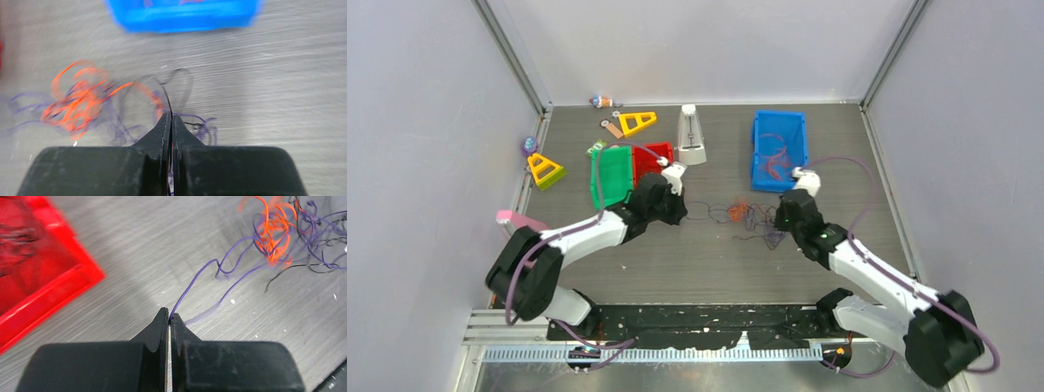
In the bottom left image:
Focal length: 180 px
(1) Estimate the camera's range to point column 60, row 263. Use inches.
Solution: 7.3 in.
(2) How far away does point column 332, row 306 sit from the point where this was shot, in inches?
Solution: 11.1 in.
(3) What's the difference between how far point column 331, row 368 is and how far point column 83, row 243 is from the camera, in inches?
Solution: 3.3 in.
(4) What's the depth of point column 288, row 337 in this frame, in inches?
Solution: 10.3 in.
(5) I'd like the distance from the camera to point column 20, row 342. Use inches.
Solution: 7.1 in.
